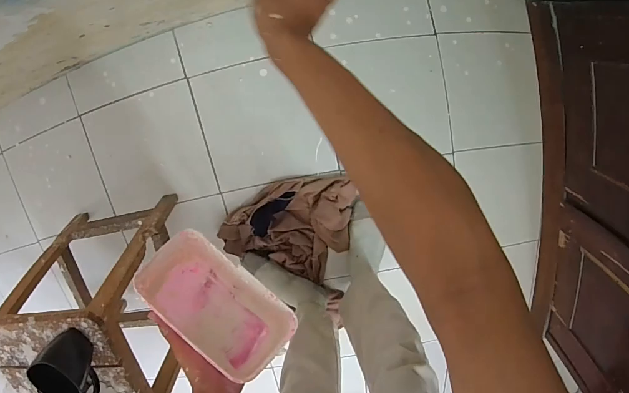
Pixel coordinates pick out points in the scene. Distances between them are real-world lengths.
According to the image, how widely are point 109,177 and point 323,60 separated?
0.808m

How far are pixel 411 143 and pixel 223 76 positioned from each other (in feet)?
2.262

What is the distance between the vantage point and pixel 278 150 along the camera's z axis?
92.4 cm

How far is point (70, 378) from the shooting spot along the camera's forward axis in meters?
0.388

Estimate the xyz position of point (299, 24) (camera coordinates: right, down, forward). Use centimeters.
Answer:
(-0.8, -16.0, 33.1)

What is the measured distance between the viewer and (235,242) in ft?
3.189

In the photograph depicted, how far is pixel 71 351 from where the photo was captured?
0.429m

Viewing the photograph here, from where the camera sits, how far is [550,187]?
3.156 ft

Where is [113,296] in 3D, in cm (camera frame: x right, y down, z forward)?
(-32.1, 15.5, 54.2)

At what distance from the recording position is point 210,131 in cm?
89.4

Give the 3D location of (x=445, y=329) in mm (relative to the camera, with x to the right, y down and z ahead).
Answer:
(90, 84, 236)

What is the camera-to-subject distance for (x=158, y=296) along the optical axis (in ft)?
1.523

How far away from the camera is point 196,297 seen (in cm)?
47.4

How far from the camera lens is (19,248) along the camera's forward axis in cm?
96.1
